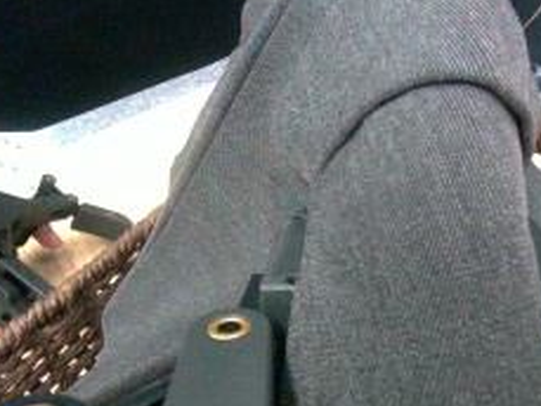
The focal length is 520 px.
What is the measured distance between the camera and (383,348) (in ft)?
0.209

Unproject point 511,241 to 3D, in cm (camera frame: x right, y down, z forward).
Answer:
(3.3, 0.5, 6.6)

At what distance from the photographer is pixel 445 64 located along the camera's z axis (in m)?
0.079

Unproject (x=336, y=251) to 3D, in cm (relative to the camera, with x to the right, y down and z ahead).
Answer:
(1.0, 0.7, 7.3)

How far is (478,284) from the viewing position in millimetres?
63

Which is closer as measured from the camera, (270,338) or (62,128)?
(270,338)

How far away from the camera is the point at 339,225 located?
7.5 centimetres

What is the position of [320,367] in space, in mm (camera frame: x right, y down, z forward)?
(7, 22, 67)

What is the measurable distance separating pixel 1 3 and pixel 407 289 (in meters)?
1.252

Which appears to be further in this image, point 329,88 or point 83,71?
point 83,71

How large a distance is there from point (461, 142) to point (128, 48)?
1.335m

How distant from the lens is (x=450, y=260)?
65mm

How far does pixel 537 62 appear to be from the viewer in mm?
1516

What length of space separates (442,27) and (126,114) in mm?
1303

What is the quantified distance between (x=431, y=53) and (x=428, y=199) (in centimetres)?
2.7

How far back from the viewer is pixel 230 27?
4.634 feet

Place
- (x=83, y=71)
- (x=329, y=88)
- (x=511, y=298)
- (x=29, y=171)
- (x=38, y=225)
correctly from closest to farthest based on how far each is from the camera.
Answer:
(x=511, y=298), (x=329, y=88), (x=29, y=171), (x=38, y=225), (x=83, y=71)

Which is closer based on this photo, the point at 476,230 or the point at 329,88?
the point at 476,230

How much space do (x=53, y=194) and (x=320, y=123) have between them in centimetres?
36.3

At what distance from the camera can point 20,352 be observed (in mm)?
241

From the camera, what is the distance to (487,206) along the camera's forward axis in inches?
2.66

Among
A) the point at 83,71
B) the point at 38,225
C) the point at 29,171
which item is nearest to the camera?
the point at 29,171
